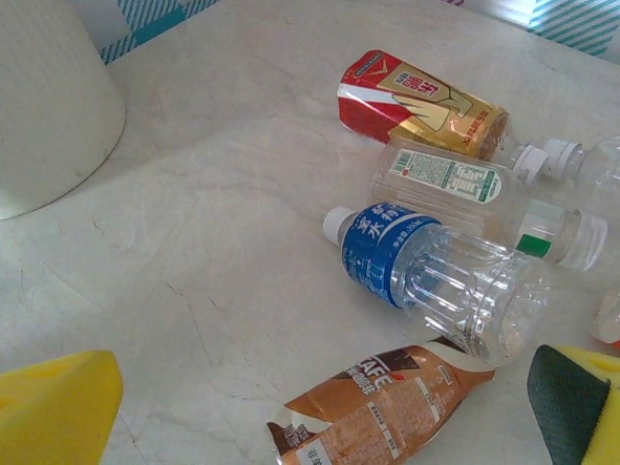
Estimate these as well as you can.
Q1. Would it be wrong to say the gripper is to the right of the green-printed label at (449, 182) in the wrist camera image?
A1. yes

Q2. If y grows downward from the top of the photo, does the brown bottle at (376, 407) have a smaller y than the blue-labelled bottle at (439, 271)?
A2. no

